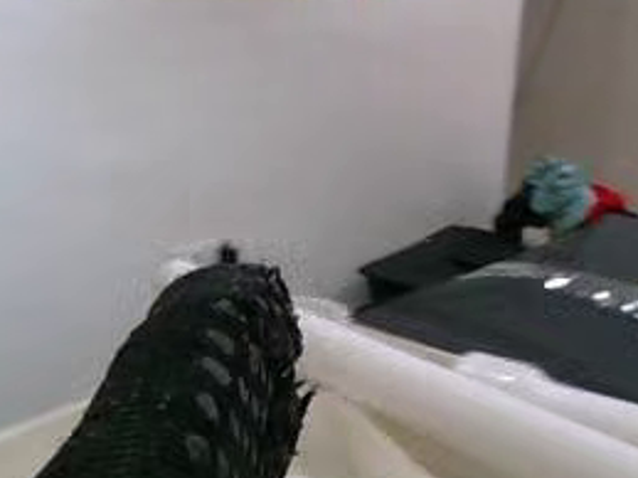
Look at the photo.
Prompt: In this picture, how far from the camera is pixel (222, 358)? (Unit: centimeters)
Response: Pixel (222, 358) sits about 8.2cm away.

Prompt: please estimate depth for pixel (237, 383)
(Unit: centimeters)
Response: About 8.2cm from the camera.

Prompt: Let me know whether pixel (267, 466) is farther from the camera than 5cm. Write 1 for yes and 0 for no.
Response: 1

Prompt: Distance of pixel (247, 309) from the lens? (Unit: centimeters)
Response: 9.0cm or so.

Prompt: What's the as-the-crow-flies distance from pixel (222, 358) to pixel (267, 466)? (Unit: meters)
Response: Around 0.011m.

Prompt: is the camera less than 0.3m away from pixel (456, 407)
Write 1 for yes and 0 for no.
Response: 0

